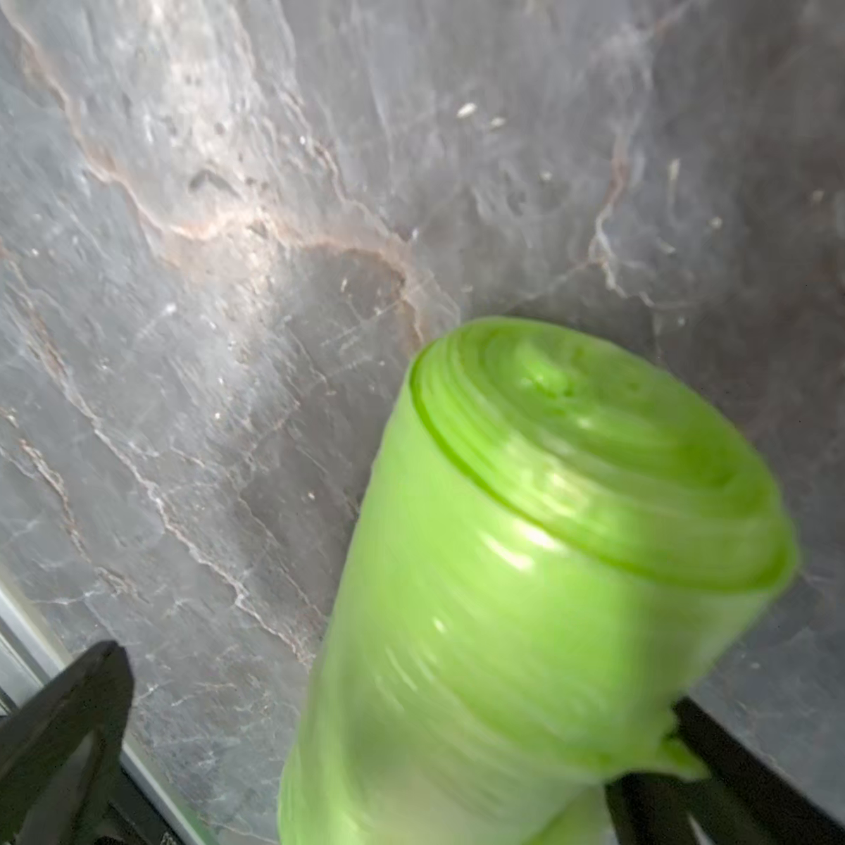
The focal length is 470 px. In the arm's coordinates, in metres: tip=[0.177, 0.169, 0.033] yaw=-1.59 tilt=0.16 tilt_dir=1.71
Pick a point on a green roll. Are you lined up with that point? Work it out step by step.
Green roll: pixel (496, 508)
Going straight down, the gripper lands at: (373, 567)
Offset right in the image: about 0.020 m
Offset up in the image: about 0.047 m
Image right, in the arm's axes = (cos(yaw), sin(yaw)) = (cos(-1.59), sin(-1.59)) = (-0.019, -1.000)
Image up, in the arm's axes = (-sin(yaw), cos(yaw)) = (1.000, -0.019)
Move = offset right * image right + offset up * image up = 0.020 * (-0.019, -1.000) + 0.047 * (1.000, -0.019) = (0.047, -0.021) m
New position = tip + move = (0.177, 0.169) + (0.047, -0.021) = (0.224, 0.148) m
Distance to move = sqrt(0.047^2 + (-0.021)^2) = 0.051 m
Lined up (within 0.02 m)? 0.051 >= 0.02, so no
